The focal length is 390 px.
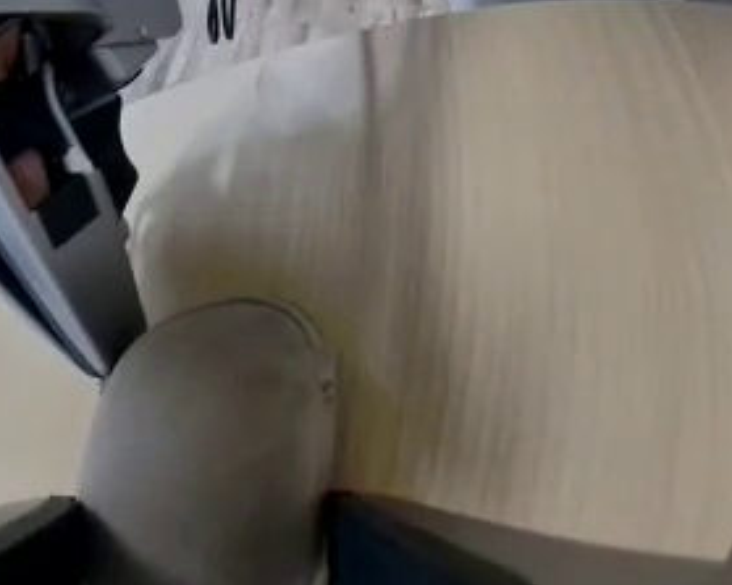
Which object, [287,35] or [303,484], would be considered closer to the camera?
[303,484]

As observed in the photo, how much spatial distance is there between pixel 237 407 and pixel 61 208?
0.071 m

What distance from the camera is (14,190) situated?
0.229 ft

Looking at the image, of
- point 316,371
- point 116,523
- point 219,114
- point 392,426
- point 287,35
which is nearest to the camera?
point 116,523

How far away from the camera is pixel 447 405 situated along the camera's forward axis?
0.127 metres

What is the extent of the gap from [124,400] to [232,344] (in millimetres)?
30

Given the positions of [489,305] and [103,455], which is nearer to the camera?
[103,455]

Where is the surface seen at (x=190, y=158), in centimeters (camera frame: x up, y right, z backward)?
(7.1, -8.5, -18.5)

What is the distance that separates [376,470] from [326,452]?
0.040m

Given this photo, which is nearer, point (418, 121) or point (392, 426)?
point (392, 426)

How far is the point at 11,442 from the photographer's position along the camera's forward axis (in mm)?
157

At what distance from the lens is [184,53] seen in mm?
1507

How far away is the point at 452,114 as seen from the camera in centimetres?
15.7

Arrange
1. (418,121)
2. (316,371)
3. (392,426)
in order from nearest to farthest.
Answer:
1. (316,371)
2. (392,426)
3. (418,121)

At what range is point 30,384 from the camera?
0.166 meters

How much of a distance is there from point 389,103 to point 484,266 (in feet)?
0.258

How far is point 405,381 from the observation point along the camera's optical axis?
131 mm

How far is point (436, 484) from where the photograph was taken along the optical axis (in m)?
0.119

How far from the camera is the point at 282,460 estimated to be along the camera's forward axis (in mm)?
81

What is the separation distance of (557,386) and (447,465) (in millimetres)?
39

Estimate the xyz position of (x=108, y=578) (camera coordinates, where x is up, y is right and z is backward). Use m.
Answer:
(-0.061, -0.048, -0.059)

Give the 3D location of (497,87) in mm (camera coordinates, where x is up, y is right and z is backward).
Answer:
(77, 55, -156)
